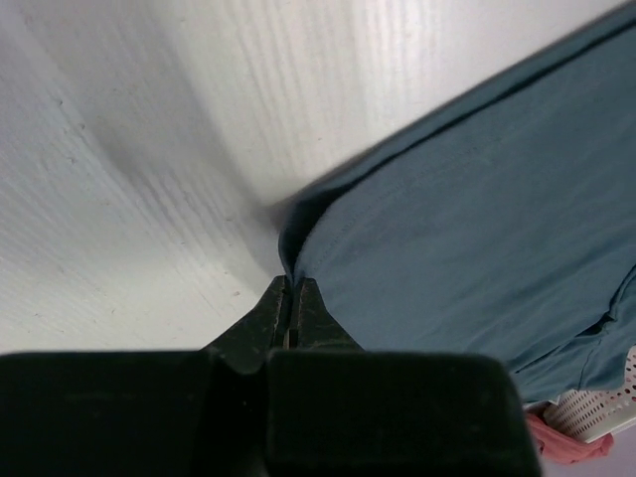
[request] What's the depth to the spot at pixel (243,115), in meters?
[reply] 0.121
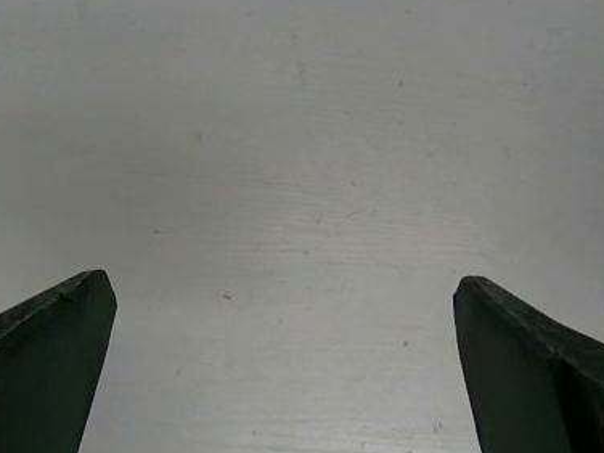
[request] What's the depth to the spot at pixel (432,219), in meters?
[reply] 0.335
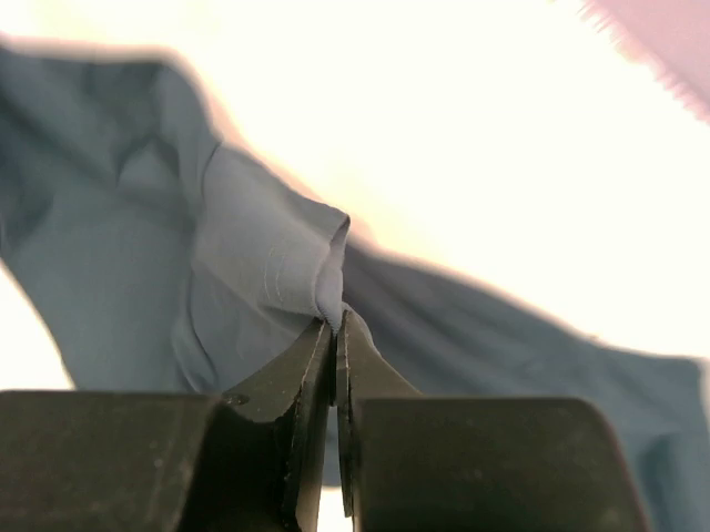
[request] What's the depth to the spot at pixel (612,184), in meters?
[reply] 0.399
